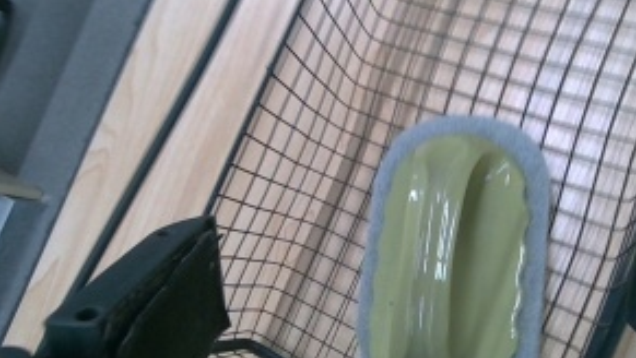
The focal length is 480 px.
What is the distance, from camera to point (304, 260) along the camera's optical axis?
0.256 m

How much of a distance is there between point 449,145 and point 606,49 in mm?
88

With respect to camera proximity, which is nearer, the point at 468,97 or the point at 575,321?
the point at 575,321

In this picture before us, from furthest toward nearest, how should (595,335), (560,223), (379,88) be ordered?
(379,88) > (560,223) > (595,335)

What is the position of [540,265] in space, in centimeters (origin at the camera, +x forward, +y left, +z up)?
(18.3, -9.1, -3.5)

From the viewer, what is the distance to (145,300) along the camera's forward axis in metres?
0.071

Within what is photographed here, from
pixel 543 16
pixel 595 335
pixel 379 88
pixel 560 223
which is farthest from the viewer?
pixel 379 88

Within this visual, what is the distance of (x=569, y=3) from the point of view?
0.219 meters

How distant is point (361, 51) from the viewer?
0.878 feet

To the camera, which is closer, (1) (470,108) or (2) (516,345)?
(2) (516,345)

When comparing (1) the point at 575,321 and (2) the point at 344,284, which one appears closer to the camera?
(1) the point at 575,321

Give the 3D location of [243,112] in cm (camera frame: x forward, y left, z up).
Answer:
(30.0, 4.4, 4.0)

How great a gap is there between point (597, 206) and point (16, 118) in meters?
1.632

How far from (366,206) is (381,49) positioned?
0.287 feet

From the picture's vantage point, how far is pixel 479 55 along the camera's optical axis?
23.4cm

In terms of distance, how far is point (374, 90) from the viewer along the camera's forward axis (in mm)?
258

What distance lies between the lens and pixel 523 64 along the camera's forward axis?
223 millimetres

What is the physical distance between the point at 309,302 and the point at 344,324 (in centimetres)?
2.3

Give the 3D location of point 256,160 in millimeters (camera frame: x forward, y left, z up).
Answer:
(286, 35, 10)

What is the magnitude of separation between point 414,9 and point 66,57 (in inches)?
55.73

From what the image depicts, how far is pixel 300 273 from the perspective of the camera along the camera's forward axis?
10.06 inches

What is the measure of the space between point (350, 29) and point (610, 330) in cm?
21.5

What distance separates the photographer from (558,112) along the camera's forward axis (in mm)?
210
